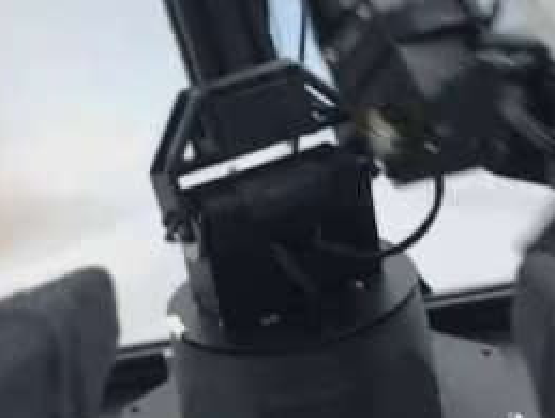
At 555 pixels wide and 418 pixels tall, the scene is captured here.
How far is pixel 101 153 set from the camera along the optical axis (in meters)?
0.85

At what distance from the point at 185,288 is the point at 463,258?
253mm

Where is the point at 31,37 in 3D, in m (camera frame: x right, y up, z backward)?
(-0.146, 0.101, -0.818)

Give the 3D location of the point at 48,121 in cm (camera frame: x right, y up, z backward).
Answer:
(-13.9, 5.3, -83.6)

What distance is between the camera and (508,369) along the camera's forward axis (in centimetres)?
70.1

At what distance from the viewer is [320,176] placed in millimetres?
600

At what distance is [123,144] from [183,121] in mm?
270

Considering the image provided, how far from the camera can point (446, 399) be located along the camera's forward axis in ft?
2.24

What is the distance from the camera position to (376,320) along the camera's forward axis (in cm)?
62.0

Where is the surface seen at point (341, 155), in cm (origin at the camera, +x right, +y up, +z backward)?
(2.8, 2.4, -60.6)

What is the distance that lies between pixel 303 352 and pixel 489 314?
23.4 cm

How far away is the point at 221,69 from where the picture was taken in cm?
59.4

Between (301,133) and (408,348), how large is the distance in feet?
0.38

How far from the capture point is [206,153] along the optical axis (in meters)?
0.59

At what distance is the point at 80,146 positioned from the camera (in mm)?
846

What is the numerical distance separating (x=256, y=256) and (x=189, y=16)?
109 mm

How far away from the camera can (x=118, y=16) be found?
824 mm
